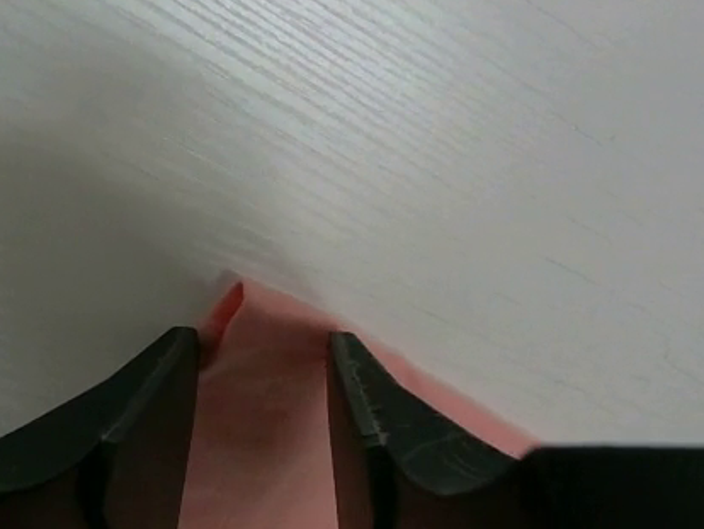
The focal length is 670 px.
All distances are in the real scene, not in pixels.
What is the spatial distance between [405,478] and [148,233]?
0.304 feet

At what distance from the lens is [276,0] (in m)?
0.14

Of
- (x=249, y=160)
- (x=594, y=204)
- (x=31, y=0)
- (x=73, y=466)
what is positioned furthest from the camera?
(x=594, y=204)

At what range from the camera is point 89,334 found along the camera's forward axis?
143 mm

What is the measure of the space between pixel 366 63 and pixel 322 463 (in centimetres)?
9.8

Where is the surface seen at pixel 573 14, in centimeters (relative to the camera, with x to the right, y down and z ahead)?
(5.0, -5.7, 15.8)

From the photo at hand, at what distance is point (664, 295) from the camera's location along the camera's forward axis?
18.8 cm

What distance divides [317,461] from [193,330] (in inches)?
2.00

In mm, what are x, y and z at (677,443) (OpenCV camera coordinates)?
(95, 52, 205)

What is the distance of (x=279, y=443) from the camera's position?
0.541 ft

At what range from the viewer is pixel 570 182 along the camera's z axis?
0.17m

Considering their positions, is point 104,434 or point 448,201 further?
point 448,201

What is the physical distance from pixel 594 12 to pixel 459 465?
0.404 ft

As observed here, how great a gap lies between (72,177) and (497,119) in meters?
0.10

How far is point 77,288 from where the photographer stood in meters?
0.14

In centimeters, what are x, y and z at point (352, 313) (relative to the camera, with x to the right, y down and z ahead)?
(0.0, 1.2, 16.2)

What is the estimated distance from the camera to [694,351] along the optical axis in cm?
19.7

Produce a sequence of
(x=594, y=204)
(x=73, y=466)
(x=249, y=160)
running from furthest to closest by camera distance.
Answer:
(x=594, y=204) > (x=249, y=160) > (x=73, y=466)

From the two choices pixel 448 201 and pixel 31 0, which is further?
pixel 448 201

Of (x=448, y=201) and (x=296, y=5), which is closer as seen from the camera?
(x=296, y=5)

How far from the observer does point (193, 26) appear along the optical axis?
0.13m

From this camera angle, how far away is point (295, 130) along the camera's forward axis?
5.71 inches

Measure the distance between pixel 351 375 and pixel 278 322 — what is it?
0.05 meters
